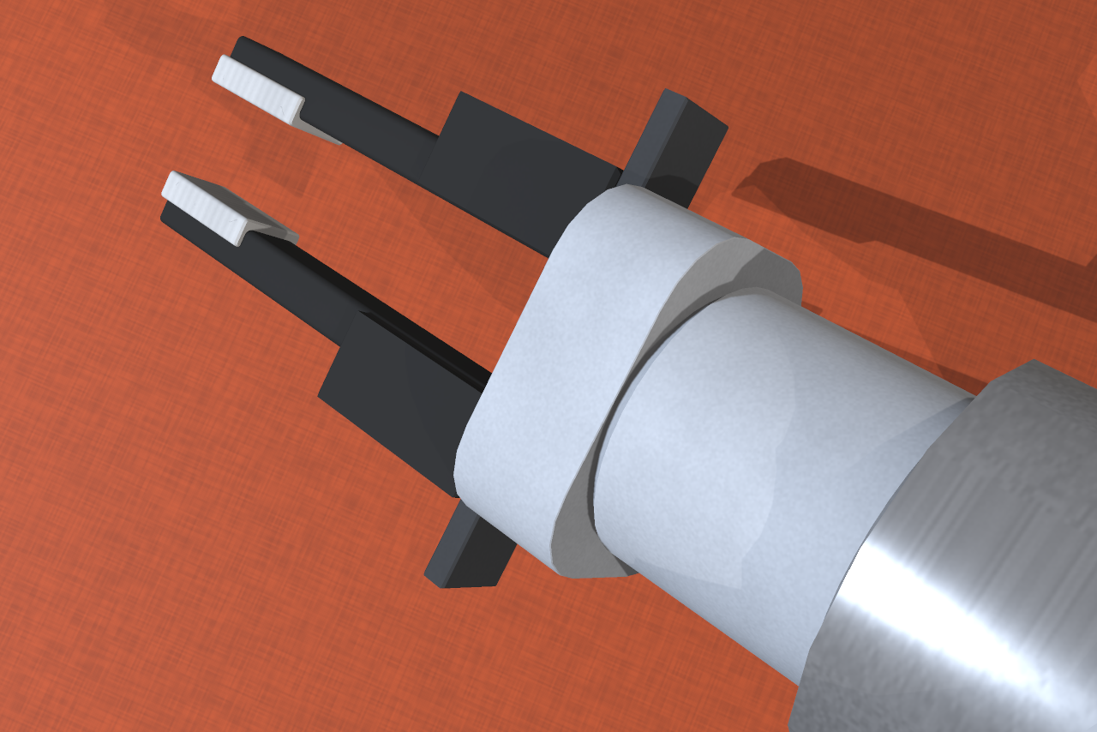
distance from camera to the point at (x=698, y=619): 17 inches
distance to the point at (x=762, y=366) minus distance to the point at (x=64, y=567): -9 inches
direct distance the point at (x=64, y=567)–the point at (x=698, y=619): 9 inches
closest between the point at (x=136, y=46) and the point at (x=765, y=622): the point at (x=765, y=622)
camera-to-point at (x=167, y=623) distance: 17 inches
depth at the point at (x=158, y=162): 18 inches
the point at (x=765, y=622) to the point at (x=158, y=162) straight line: 13 inches
